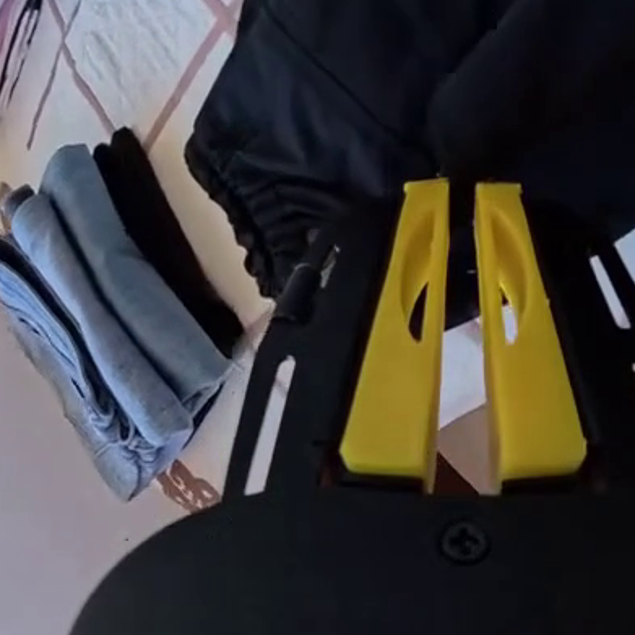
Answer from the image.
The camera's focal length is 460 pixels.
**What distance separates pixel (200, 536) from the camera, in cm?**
It's 6.2 centimetres away.

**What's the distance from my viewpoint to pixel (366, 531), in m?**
The camera is 0.057 metres from pixel (366, 531).

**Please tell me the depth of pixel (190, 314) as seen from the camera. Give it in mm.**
I'd estimate 389 millimetres.

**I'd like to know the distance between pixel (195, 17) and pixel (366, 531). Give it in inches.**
My estimate is 13.7 inches.

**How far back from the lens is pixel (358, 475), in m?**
About 0.071 metres from the camera.

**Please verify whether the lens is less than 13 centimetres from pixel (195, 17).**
Nope.

